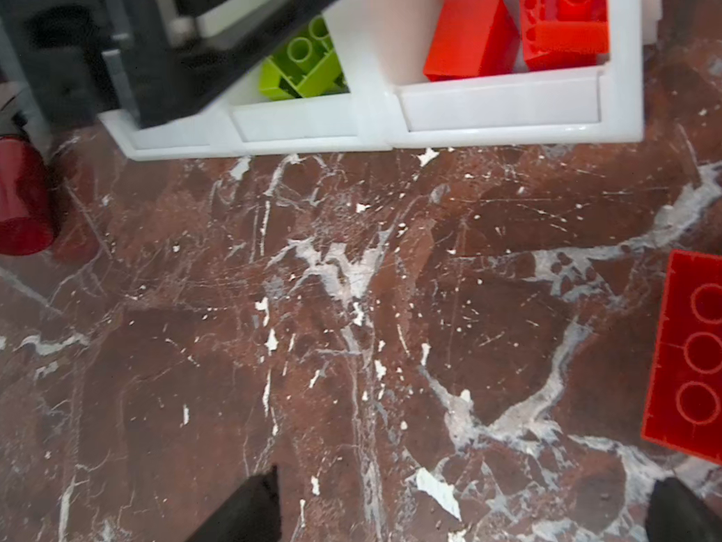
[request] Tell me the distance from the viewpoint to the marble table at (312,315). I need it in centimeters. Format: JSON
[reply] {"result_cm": 28.9}
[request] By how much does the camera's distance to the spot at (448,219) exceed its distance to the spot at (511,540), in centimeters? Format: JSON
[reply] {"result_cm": 4.3}
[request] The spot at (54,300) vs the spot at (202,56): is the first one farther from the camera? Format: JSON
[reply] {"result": true}
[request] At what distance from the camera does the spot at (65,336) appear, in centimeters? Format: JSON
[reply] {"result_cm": 46.0}
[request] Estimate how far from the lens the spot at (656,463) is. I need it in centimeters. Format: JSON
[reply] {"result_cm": 16.7}
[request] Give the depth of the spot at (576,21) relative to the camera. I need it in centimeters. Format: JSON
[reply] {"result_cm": 17.1}
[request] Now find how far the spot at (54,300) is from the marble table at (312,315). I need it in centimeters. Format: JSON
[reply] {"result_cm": 30.6}
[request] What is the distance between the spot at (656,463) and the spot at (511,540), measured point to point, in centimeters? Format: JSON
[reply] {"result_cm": 6.8}
